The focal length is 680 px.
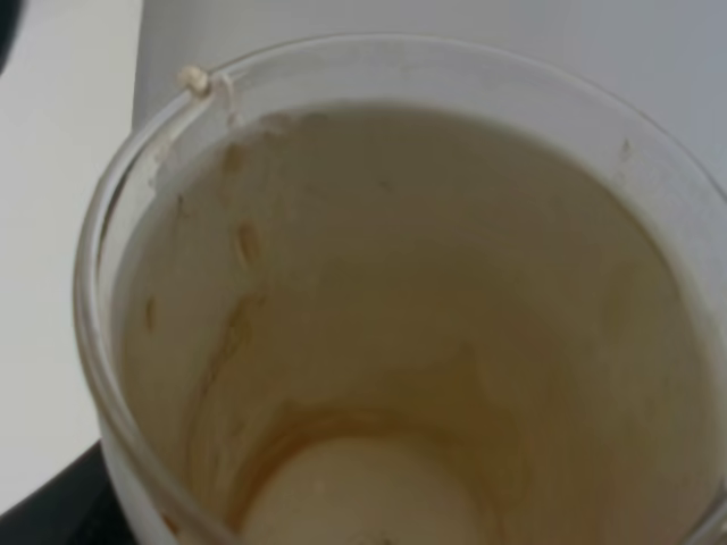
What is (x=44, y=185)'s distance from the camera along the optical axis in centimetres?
22.5

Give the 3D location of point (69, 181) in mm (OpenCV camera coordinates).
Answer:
(-97, -32, 231)

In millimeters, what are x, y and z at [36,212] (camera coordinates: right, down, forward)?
(-106, -21, 226)

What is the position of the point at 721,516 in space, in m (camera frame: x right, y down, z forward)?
(0.047, 0.031, 0.090)

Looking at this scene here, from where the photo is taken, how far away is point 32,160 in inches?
8.65

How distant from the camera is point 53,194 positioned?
22.8 centimetres

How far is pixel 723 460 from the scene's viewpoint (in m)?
0.092

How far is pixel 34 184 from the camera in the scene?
0.222 meters

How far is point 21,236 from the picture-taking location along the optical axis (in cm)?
22.5

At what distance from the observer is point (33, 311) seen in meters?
0.236

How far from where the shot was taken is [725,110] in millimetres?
325

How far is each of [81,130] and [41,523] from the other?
0.577 ft

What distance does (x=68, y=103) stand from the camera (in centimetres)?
22.4
